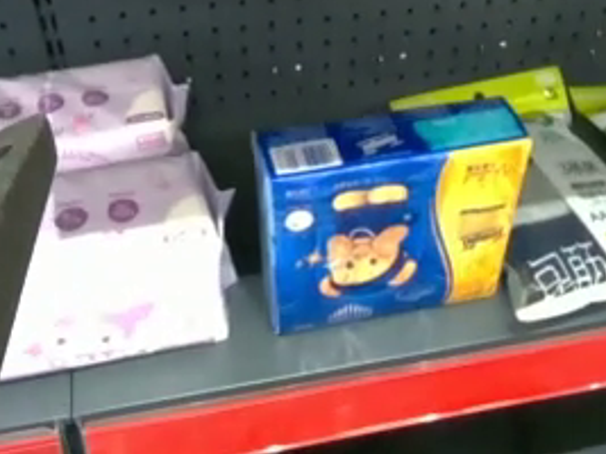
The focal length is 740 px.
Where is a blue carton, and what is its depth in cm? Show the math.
Pixel: (393, 219)
Edge pixels: (262, 234), (516, 195)
Size in the image = √((516 - 262)² + (234 - 195)²) = 257 px
Physical size ≈ 16.2 cm
Depth = focal length · physical size / size in the image = 740 · 16.2 / 257 = 46.6 cm
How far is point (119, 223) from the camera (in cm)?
45.3
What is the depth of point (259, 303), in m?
0.529
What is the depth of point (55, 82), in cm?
56.1
